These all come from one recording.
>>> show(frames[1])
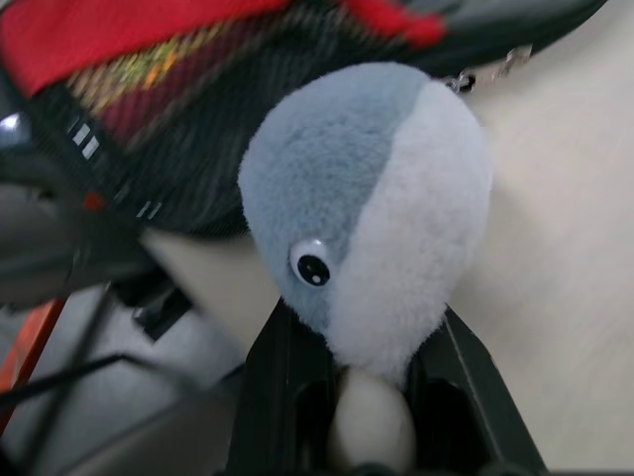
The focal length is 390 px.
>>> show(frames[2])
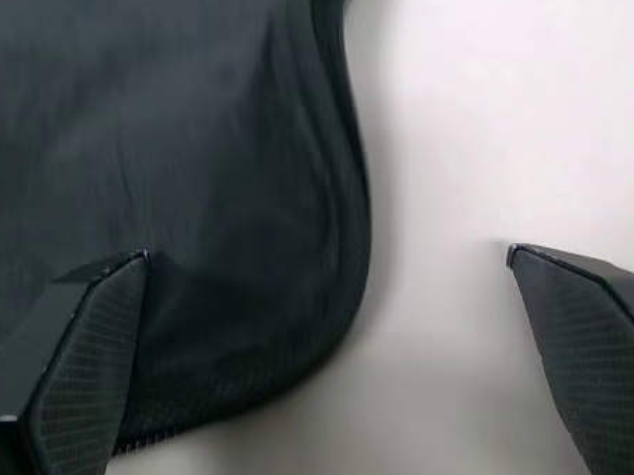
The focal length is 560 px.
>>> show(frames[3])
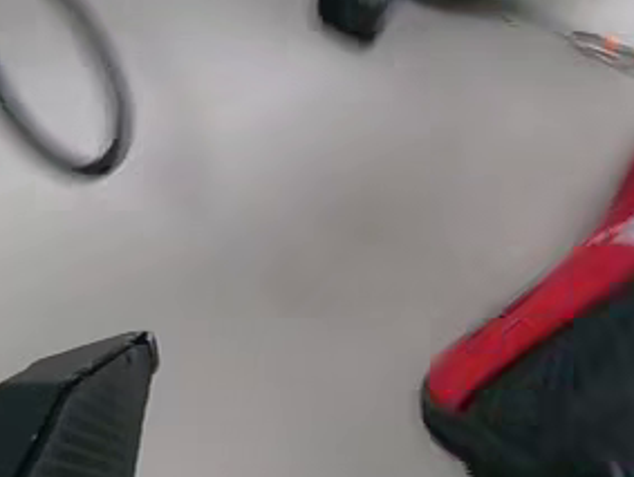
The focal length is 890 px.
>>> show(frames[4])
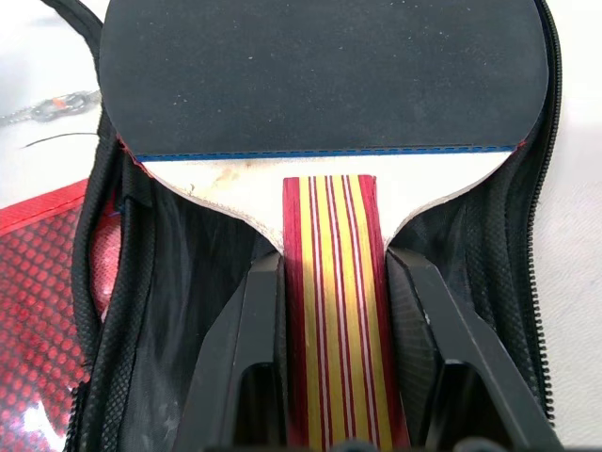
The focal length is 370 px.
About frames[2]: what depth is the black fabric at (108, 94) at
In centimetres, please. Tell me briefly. About 12.7 cm.
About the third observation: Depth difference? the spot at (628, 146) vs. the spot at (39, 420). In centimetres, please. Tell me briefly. Close to 25.4 cm.
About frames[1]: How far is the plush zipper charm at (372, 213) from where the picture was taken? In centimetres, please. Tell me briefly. Somewhere near 6.0 cm.
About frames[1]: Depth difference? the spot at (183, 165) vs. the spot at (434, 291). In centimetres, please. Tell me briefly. Around 7.9 cm deeper.
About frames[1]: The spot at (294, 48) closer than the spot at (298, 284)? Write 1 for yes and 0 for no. 0
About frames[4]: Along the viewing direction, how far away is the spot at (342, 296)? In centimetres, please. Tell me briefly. 8.1 cm from the camera.
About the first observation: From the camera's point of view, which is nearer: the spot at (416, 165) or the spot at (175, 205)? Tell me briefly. The spot at (416, 165) is nearer the lens.
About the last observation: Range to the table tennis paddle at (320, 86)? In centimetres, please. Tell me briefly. Around 11.1 cm.
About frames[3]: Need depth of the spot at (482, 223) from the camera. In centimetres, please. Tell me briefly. Approximately 30.9 cm.
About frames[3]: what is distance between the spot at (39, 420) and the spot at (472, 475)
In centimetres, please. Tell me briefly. Close to 20.3 cm.
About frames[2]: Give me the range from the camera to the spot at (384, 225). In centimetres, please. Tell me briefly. Around 11.3 cm.
